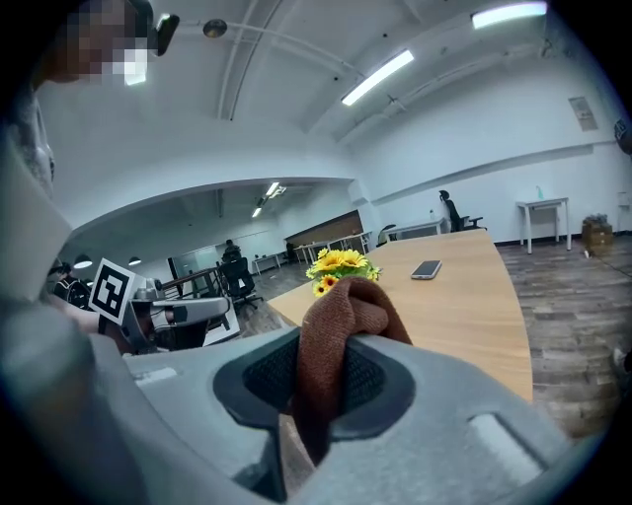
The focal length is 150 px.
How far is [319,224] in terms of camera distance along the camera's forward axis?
5.324m

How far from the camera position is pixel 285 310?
1.695 ft

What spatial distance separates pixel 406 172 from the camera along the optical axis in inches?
102.25

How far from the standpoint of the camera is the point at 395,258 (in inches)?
29.31

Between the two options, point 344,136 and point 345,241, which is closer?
point 344,136

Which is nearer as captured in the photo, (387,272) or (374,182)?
(387,272)

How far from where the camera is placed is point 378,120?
2.468 m

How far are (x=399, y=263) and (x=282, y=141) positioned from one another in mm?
2873

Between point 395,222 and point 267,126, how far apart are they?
10.980ft

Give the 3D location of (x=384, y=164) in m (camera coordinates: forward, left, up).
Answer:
(2.882, -1.468, 1.979)

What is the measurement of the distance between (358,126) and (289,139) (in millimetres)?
1565

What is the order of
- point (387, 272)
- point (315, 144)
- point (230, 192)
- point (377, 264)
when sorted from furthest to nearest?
point (230, 192) → point (315, 144) → point (377, 264) → point (387, 272)

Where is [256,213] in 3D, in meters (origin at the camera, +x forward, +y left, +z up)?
(5.439, 2.421, 1.528)

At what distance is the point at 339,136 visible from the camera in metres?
3.012

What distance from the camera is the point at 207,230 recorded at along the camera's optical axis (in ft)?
16.246

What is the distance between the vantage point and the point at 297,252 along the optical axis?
19.117ft

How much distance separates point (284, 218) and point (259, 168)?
3799 millimetres
